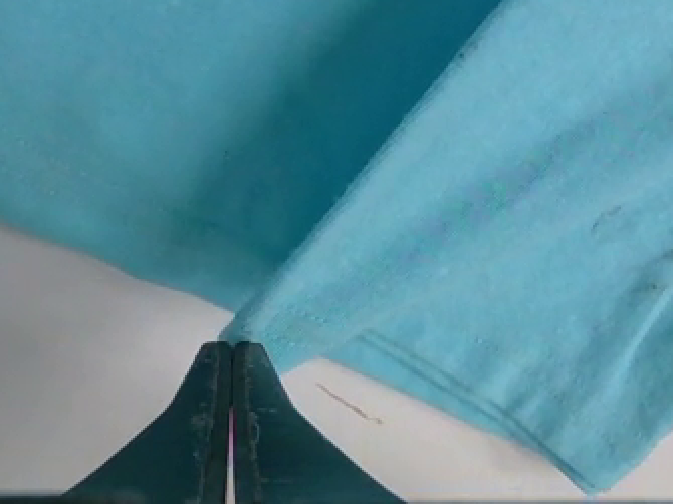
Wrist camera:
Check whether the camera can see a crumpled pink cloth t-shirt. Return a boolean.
false
Could you estimate how far the spot at (444, 29) is from the camera? Reply in plain English.
The range from the camera to the spot at (444, 29) is 167 millimeters.
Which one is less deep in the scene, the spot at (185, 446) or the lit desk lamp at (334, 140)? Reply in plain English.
I can't see the lit desk lamp here.
